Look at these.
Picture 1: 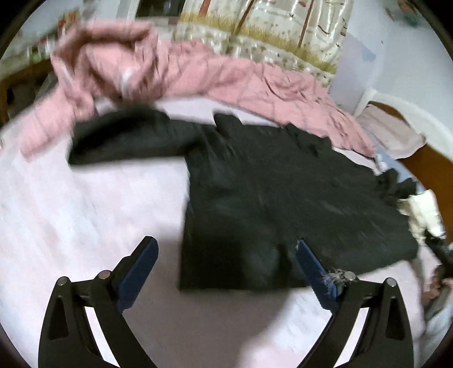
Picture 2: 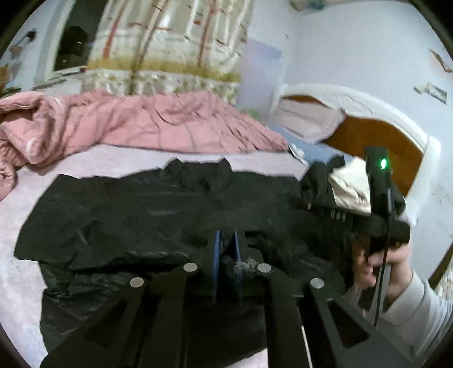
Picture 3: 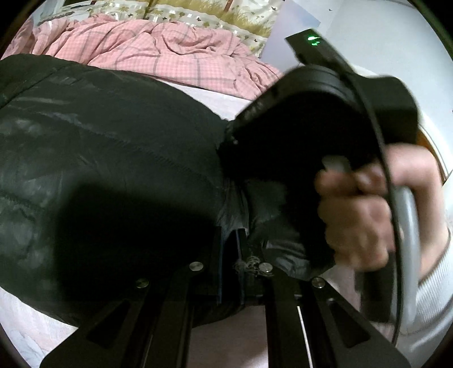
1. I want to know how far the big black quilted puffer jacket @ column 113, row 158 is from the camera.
10.4 cm
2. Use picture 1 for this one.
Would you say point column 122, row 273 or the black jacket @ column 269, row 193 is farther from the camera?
The black jacket @ column 269, row 193
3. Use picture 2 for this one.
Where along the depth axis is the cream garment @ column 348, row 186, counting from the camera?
47.0 cm
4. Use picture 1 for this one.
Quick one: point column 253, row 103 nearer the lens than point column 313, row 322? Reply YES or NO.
NO
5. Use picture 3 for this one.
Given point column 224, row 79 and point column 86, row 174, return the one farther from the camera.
Point column 224, row 79
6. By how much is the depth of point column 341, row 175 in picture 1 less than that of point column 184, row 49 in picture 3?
9.3 cm
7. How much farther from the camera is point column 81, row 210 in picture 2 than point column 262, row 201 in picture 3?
8.4 cm
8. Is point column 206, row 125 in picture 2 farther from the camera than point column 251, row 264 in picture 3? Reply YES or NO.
YES
